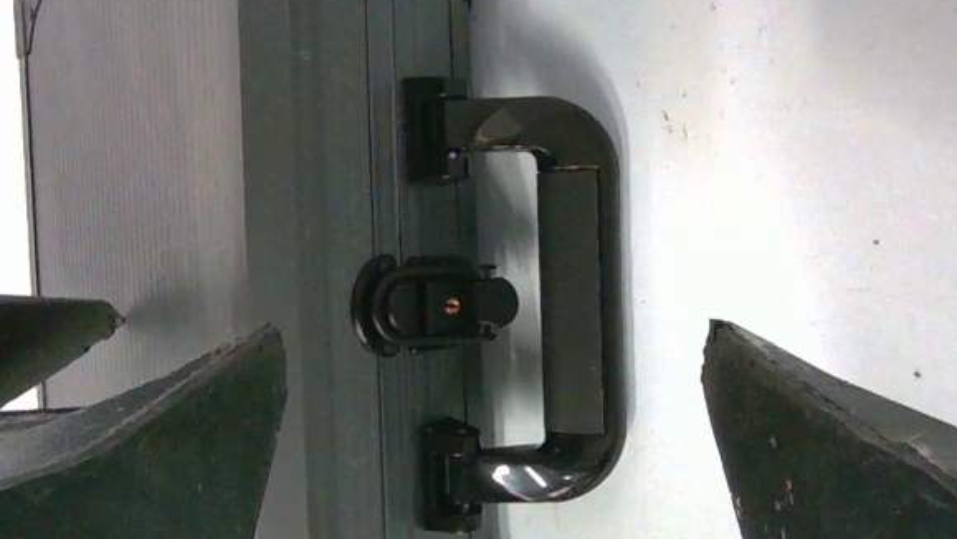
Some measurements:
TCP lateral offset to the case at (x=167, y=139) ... left 11 cm
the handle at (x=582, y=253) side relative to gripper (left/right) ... right
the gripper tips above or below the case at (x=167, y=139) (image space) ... below
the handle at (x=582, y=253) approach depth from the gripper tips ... 7 cm
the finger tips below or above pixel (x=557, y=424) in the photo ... above
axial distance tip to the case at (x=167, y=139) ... 10 cm
